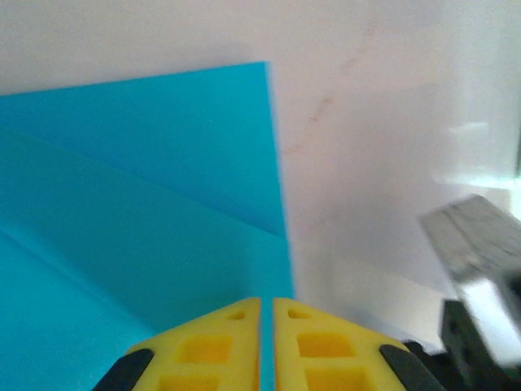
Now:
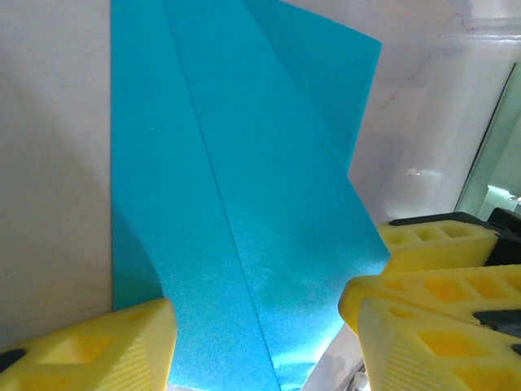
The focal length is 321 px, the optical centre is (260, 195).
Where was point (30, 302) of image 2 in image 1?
out of view
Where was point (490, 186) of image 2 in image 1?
out of view
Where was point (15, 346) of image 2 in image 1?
on the gripper
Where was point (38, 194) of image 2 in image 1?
out of view
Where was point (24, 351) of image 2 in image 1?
on the gripper
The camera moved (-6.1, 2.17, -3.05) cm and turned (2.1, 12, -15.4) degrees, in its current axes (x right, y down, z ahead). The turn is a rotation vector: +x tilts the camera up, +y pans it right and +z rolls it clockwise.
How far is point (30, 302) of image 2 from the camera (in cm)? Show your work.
Same point in image 1: out of view, so can't triangulate
Depth by eye ≈ 6.6 cm
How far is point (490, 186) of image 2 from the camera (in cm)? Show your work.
Same point in image 1: out of view, so can't triangulate
Depth by eye ≈ 40.1 cm
